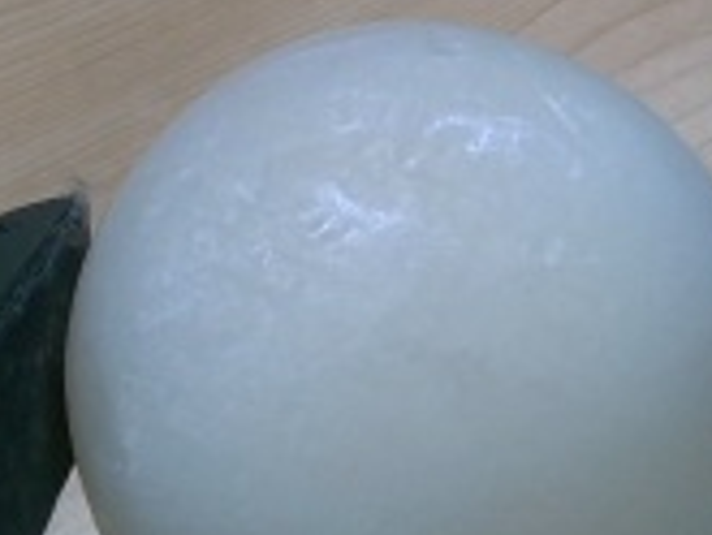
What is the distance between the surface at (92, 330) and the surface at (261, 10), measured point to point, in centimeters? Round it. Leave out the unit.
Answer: 17
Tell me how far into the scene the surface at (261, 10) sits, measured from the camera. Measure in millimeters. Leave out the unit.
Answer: 232
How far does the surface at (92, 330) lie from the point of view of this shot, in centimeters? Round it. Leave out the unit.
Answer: 8
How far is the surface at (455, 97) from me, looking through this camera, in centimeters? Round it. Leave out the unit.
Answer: 8
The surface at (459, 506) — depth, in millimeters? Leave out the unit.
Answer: 73
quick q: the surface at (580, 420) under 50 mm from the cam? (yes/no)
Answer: no
